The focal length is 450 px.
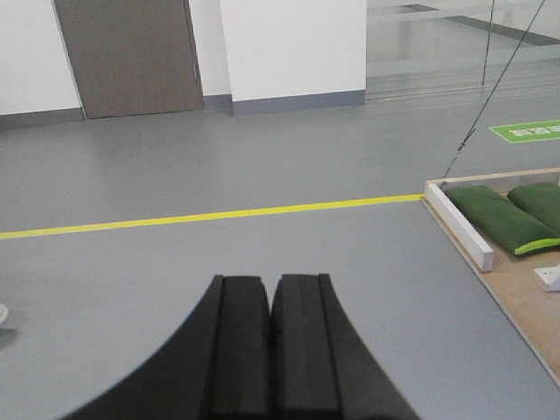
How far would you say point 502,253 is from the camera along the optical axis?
4.912 ft

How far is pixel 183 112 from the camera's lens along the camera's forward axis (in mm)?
3237

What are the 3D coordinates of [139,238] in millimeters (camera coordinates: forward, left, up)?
(1778, 559, -111)

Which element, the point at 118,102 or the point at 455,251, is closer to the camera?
the point at 455,251

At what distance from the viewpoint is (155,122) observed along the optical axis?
121.56 inches

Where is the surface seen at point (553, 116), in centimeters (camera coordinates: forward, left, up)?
(265.6, -160.0, 55.0)

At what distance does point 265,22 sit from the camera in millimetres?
2848

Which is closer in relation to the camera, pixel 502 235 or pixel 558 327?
pixel 558 327

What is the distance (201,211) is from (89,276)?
1.738ft

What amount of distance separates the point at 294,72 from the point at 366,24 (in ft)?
1.844

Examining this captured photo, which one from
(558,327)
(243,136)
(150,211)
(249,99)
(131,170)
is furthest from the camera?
(249,99)

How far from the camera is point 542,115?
105.09 inches

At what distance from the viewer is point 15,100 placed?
3.142 m

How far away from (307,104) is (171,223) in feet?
5.296

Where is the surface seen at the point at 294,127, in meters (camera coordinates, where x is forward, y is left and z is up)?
(2.802, -0.090, 0.521)

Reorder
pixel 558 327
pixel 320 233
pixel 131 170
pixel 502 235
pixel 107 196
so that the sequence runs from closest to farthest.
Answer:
1. pixel 558 327
2. pixel 502 235
3. pixel 320 233
4. pixel 107 196
5. pixel 131 170

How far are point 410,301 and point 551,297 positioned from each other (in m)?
0.387

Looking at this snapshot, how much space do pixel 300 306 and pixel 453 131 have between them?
264.7 centimetres

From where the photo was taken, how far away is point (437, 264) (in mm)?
1502

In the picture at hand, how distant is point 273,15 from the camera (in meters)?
2.833

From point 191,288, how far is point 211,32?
217.6cm

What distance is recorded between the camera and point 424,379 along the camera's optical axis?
1.119 metres

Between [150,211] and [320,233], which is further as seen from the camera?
[150,211]
